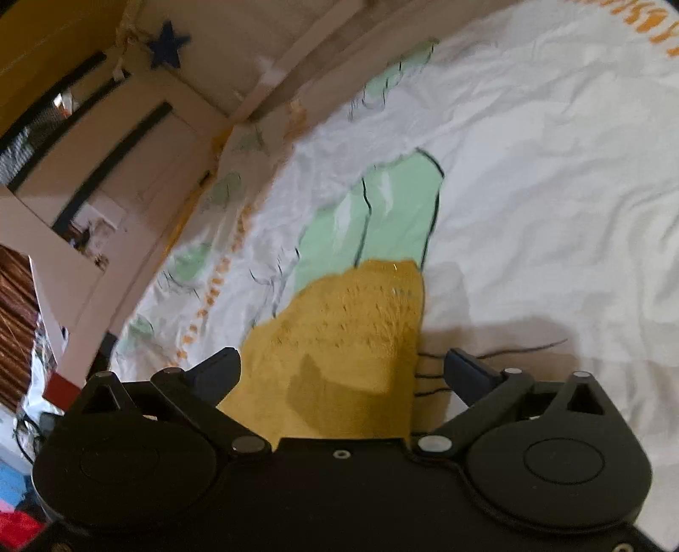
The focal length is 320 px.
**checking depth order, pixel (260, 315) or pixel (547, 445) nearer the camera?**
pixel (547, 445)

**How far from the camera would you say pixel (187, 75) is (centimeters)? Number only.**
103.2

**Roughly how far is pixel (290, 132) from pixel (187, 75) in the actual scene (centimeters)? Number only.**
66.6

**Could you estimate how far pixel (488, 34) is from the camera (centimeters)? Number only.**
34.8

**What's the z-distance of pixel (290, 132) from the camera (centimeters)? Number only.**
90.3

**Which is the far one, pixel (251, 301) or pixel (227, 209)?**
pixel (227, 209)

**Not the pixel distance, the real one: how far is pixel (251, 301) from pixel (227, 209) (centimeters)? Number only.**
46.1

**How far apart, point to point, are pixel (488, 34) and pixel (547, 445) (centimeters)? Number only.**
54.7

